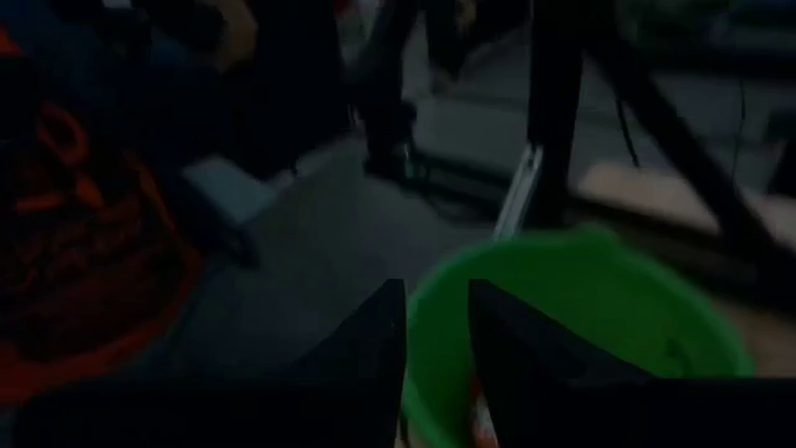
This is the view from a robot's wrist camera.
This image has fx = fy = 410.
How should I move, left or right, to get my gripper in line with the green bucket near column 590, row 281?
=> Right for the green bucket near column 590, row 281.
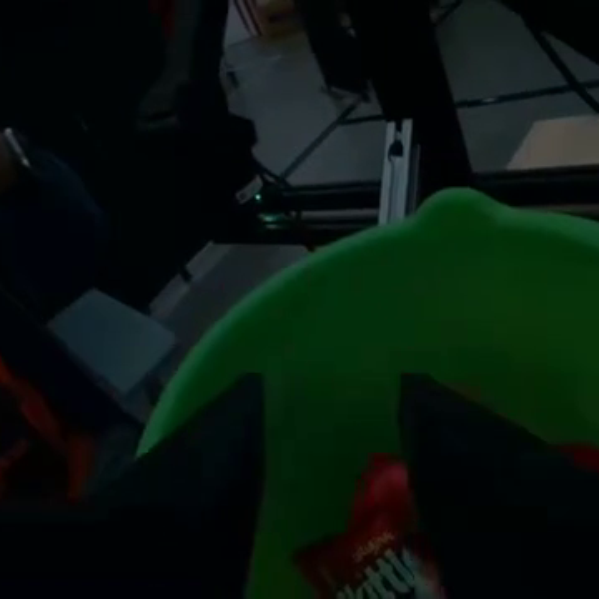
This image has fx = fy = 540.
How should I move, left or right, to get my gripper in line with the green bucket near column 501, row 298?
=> Right for the green bucket near column 501, row 298.
